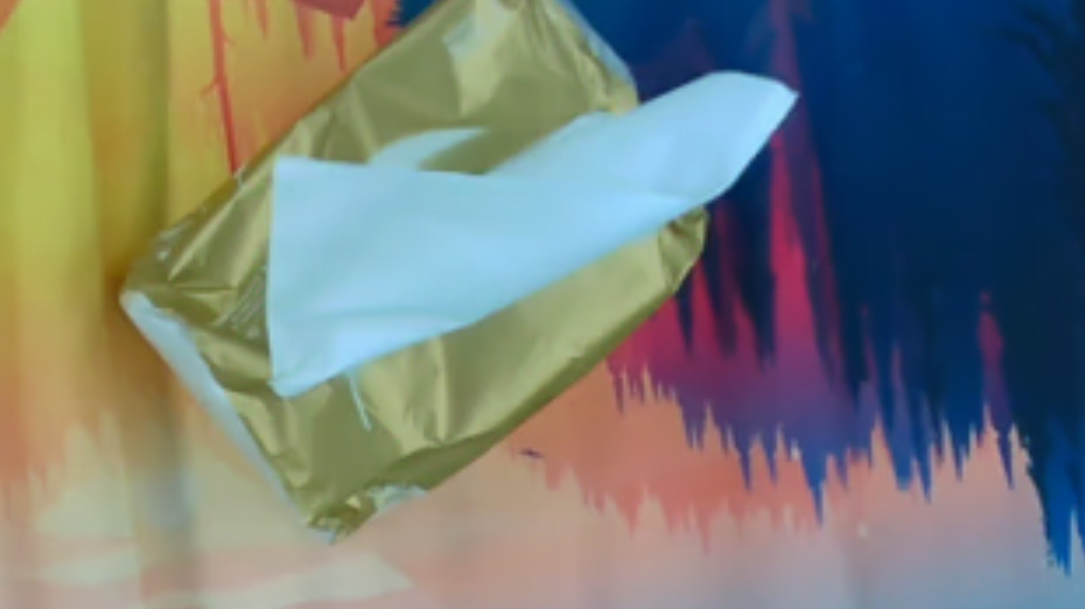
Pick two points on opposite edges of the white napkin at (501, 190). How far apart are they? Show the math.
Actual span ≈ 12.5 cm
Edge pixels: (267, 286), (770, 80)
Span in pixels = sqrt((770 - 267)^2 + (286 - 80)^2) = 544 px
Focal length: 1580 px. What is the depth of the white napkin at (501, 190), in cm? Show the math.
Depth = focal length * actual span / span in pixels = 1580 * 12.5 / 544 = 36.3 cm
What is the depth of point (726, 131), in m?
0.365
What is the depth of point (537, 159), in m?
0.372
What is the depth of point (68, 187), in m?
0.435
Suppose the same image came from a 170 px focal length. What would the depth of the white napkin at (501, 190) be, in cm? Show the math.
Depth = focal length * actual span / span in pixels = 170 * 12.5 / 544 = 3.9 cm
